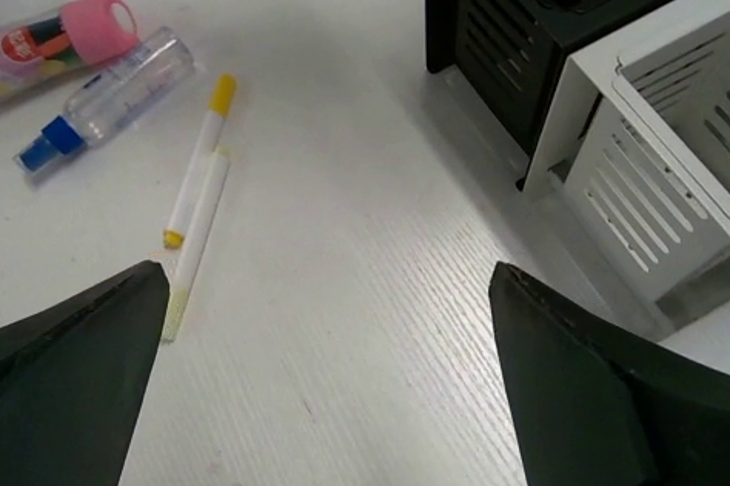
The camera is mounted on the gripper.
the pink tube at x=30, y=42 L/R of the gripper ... left
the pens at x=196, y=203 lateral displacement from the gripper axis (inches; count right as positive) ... -3.6
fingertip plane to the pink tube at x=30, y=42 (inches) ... 10.1
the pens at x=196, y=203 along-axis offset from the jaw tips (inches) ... 6.2
